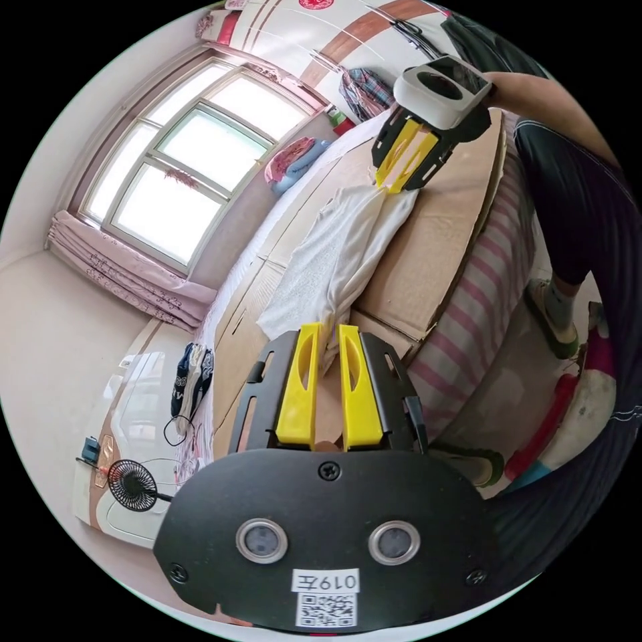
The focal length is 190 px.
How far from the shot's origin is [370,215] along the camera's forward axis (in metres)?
0.385

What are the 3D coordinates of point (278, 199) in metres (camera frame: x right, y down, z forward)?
(-0.713, -1.961, 2.502)

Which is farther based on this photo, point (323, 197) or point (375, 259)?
point (323, 197)

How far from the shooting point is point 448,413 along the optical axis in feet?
1.147

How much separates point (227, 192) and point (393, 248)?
3.536 m

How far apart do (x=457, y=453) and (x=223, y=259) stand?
345.2 centimetres

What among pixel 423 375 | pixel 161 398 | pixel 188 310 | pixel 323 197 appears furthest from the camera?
pixel 188 310

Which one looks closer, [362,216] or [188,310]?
[362,216]

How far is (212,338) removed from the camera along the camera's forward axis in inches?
59.02

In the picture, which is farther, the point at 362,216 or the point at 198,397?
the point at 198,397

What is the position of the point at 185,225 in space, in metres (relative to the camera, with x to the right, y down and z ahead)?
(-2.366, -1.705, 2.423)

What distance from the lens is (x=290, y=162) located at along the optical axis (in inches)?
76.62

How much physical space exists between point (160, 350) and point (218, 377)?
188.4cm

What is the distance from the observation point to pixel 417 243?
303 millimetres

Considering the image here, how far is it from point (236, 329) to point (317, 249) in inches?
26.34

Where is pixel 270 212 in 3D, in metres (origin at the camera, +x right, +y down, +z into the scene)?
(-0.766, -1.602, 2.340)

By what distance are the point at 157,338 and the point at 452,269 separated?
10.080 feet

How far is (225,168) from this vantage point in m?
2.328

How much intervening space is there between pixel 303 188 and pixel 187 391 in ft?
5.754

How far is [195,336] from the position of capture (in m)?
2.422

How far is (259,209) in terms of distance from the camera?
2.594 meters

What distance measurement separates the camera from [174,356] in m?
1.996

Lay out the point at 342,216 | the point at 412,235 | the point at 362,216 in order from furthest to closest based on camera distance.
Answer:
the point at 342,216 > the point at 362,216 > the point at 412,235
